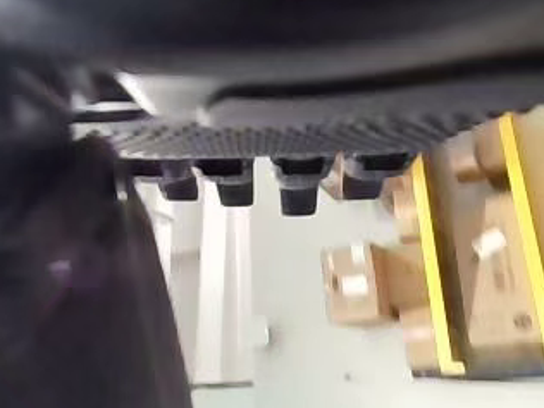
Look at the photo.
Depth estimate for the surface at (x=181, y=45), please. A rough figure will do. 6 cm
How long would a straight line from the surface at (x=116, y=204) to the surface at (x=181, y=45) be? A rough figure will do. 2 cm
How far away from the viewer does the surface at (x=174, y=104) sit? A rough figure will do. 6 cm
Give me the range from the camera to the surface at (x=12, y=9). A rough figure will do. 5 cm
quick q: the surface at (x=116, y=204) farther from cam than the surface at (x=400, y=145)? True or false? false
